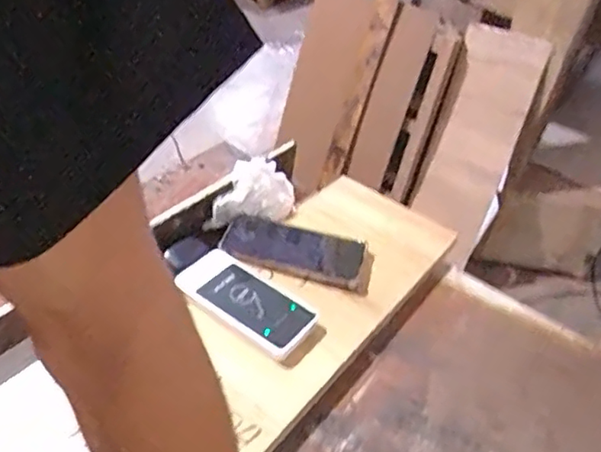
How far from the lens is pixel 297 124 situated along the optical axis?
205.8 cm

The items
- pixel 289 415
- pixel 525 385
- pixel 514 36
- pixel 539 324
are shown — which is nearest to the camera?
pixel 289 415

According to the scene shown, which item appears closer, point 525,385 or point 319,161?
point 525,385

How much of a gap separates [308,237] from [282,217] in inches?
1.83

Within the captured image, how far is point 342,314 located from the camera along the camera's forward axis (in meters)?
0.655

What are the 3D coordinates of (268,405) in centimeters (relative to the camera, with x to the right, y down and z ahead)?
(-3.0, 16.9, 56.6)

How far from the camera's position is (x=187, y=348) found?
0.944ft

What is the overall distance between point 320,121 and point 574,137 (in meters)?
0.887

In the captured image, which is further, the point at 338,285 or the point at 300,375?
the point at 338,285

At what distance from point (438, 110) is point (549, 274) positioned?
2.201 ft

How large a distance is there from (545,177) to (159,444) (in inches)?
68.18

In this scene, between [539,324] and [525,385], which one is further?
[539,324]

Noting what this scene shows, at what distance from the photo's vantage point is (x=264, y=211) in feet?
2.481

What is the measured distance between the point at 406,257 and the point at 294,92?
140.1 cm

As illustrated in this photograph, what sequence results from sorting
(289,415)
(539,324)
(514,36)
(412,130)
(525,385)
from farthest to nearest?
(412,130)
(514,36)
(539,324)
(525,385)
(289,415)

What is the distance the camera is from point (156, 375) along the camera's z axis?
28.0cm

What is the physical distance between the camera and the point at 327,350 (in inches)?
24.20

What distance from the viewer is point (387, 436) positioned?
1.867 ft

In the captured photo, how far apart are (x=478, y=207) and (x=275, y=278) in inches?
51.41

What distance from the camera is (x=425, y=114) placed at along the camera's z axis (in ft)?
5.726

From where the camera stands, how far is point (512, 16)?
1.602 metres

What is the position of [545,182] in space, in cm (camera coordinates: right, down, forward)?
(73.6, -13.2, 180.2)

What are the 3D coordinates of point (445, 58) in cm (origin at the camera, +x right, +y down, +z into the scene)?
(38.6, -44.7, 160.3)
